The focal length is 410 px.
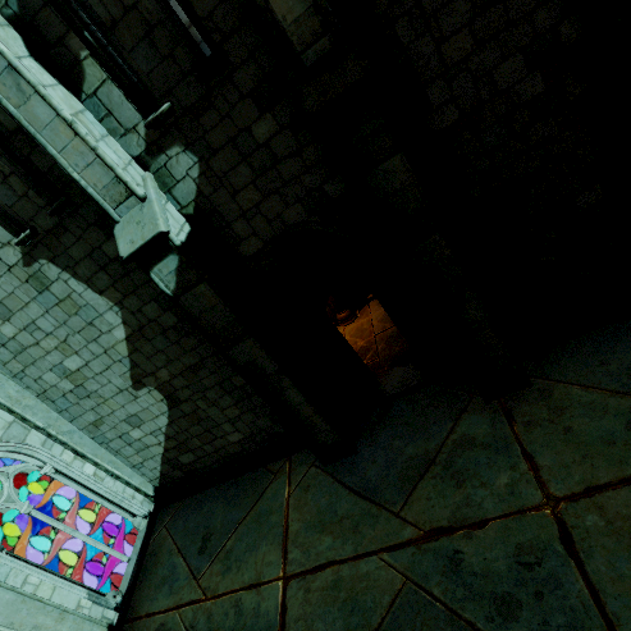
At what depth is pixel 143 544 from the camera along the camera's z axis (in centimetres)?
908

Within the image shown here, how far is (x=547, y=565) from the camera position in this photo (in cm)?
489

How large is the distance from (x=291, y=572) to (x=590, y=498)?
4574 mm

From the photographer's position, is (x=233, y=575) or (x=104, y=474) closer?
(x=233, y=575)

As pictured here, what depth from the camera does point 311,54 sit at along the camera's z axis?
186 inches

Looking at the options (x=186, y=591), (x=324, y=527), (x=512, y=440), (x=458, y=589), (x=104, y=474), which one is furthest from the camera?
(x=104, y=474)

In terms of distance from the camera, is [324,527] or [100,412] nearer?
[324,527]

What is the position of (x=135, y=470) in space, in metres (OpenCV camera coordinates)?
(-4.33, 3.71, 9.54)

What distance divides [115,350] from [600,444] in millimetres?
7936

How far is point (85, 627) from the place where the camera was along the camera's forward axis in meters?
7.19

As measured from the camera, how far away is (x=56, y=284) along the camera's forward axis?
6.94 m

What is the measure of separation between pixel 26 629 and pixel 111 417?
3.69 meters

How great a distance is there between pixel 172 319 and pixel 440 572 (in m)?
5.70

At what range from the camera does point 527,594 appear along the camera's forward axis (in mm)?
4792

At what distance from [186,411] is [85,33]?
6.45 m

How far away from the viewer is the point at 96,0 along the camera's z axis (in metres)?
4.78

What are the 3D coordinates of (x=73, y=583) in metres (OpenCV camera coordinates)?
(-4.77, 5.26, 7.75)

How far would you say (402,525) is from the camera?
20.4 ft

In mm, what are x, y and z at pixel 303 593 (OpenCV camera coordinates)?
(-196, 4360, 6309)

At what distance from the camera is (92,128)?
210 inches

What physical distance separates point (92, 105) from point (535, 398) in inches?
301

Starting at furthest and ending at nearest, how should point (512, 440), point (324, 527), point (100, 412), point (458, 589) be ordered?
point (100, 412) > point (324, 527) > point (512, 440) > point (458, 589)

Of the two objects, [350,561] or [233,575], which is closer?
[350,561]
